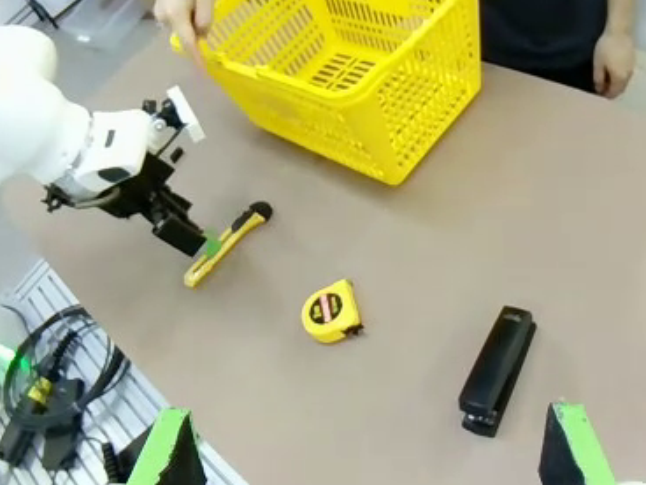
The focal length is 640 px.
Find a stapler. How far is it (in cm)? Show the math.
Position in the image: (497, 369)
Endpoints: (471, 430), (519, 308)
Apparent span = sqrt((519 - 471)^2 + (430 - 308)^2) = 131 px
Physical span: about 12.1 cm
Depth = focal length * physical span / apparent span = 640 * 12.1 / 131 = 59.1 cm
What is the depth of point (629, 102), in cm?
192.5
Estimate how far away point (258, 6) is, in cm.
87.1
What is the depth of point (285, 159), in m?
0.86
